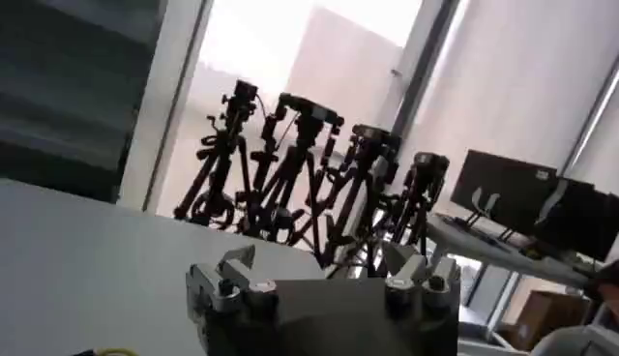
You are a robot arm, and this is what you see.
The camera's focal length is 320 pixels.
(1) Need depth of point x=504, y=200 from the camera.
Solution: 1.60 meters
(2) camera-to-point x=474, y=266 minus camera-to-point x=70, y=79?
Solution: 1.19 meters
(3) How far is point x=512, y=184 from me, looking through this camera?
Solution: 1.59 meters
(4) What distance is point x=513, y=74 from the camera at?
Solution: 1.86 meters
